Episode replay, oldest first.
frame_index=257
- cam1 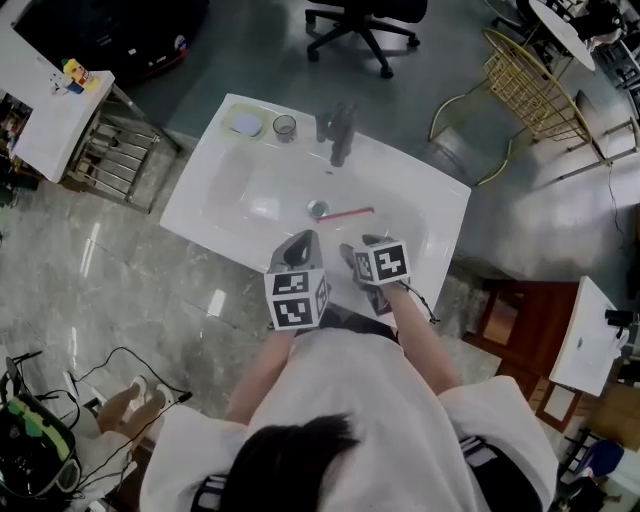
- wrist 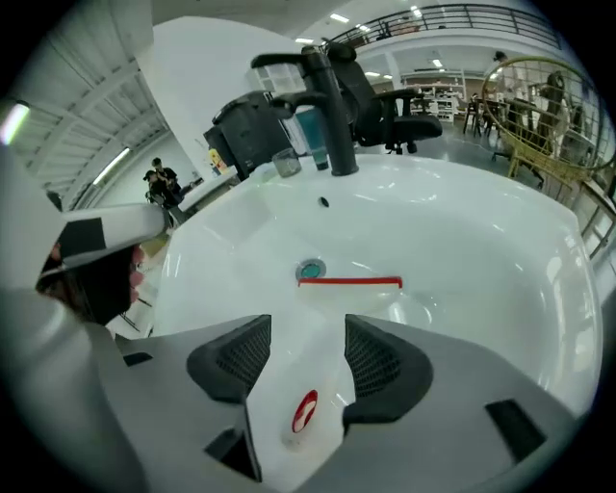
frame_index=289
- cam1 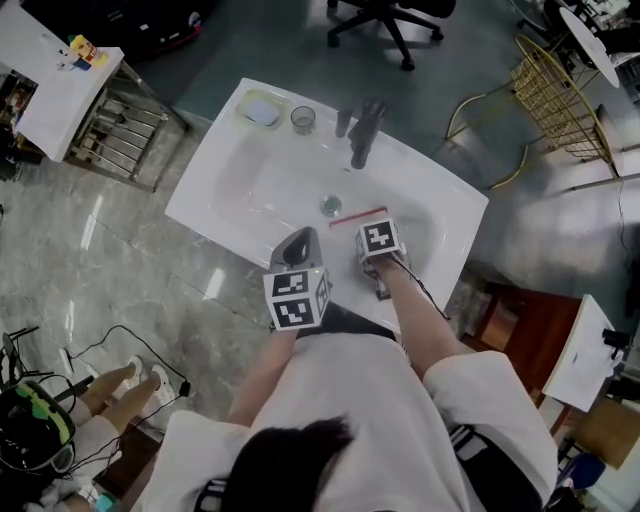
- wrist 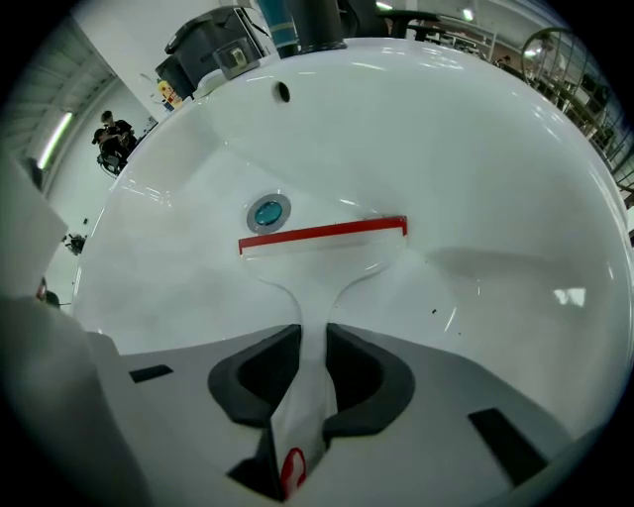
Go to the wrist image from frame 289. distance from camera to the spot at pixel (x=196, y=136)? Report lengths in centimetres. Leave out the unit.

19.2

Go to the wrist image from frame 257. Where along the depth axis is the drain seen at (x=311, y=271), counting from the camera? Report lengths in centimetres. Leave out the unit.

26.7

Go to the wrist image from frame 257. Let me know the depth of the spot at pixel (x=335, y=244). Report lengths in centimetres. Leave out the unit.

25.1

